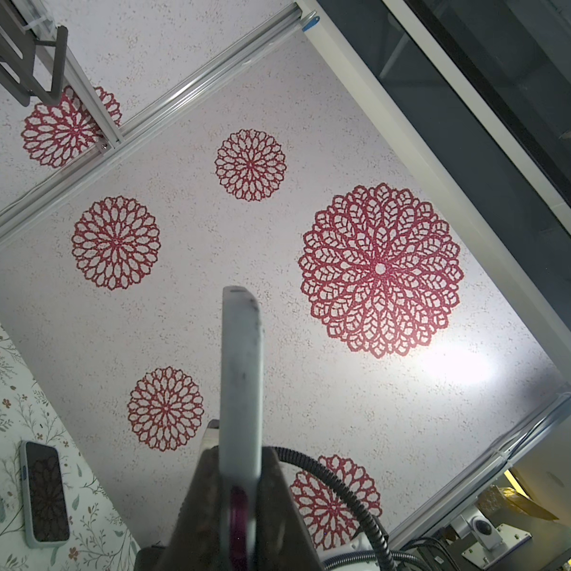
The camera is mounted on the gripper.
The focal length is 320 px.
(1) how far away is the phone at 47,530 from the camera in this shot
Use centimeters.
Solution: 45.2 cm
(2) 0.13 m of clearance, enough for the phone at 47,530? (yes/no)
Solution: Yes
